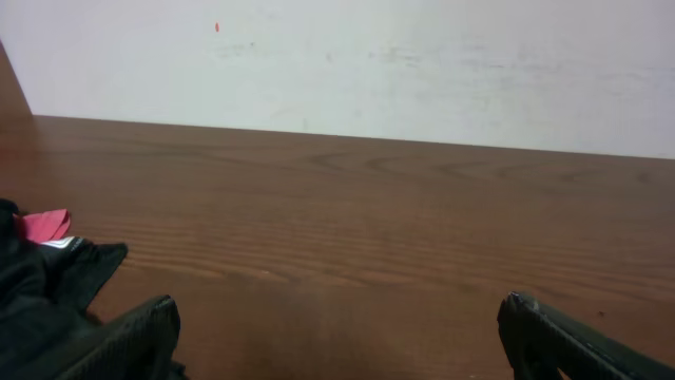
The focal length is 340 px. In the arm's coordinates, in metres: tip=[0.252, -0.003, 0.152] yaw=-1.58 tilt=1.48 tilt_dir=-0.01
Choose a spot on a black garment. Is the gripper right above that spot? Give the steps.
Black garment: at (55, 273)
Spot straight below the gripper: below the image
Error right in the image ~ -0.235 m
Error up in the image ~ 0.148 m
Image right, in the arm's axes = (cos(yaw), sin(yaw)) = (cos(-1.58), sin(-1.58)) = (-0.009, -1.000)
Image up, in the arm's axes = (-sin(yaw), cos(yaw)) = (1.000, -0.009)
Move = error right * image right + error up * image up = -0.235 * (-0.009, -1.000) + 0.148 * (1.000, -0.009) = (0.150, 0.234) m
Goal = tip + move = (0.252, -0.003) + (0.150, 0.234) = (0.402, 0.231) m
Distance to move = sqrt(0.150**2 + 0.234**2) = 0.278 m
Lined up (within 0.02 m)? 0.278 >= 0.02, so no
